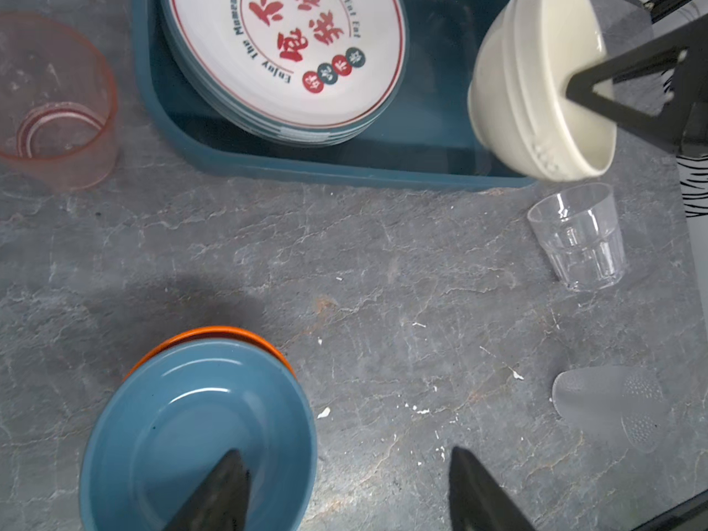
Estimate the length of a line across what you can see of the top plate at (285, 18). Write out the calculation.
Physical span ≈ 19.6 cm
Edges: (169, 22), (405, 22)
Span in pixels = 405 - 169 = 236 px
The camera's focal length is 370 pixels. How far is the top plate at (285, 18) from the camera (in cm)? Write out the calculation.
Depth = focal length · physical span / span in pixels = 370 · 19.6 / 236 = 30.7 cm
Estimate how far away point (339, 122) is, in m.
0.295
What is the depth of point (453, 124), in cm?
40.4
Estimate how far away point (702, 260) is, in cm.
61.0
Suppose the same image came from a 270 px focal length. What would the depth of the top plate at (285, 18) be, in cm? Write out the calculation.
Depth = focal length · physical span / span in pixels = 270 · 19.6 / 236 = 22.4 cm
